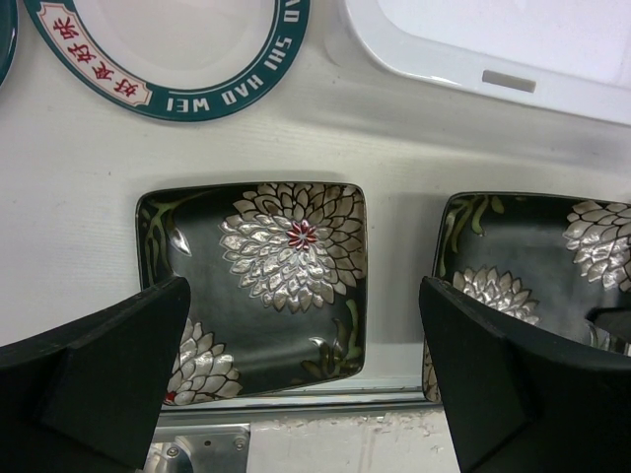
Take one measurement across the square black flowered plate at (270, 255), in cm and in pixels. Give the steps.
Real span: about 18.9 cm
Opposite edges: (247, 185), (265, 391)
Span in pixels = sqrt((265 - 247)^2 + (391 - 185)^2) = 207 px
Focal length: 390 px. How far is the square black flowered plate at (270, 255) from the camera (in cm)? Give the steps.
Distance = focal length * real span / span in pixels = 390 * 18.9 / 207 = 35.6 cm
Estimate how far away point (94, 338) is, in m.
0.086
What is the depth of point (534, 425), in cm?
7.2
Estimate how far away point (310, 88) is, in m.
0.330
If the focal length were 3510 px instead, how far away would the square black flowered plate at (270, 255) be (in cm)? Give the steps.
Distance = focal length * real span / span in pixels = 3510 * 18.9 / 207 = 320.5 cm
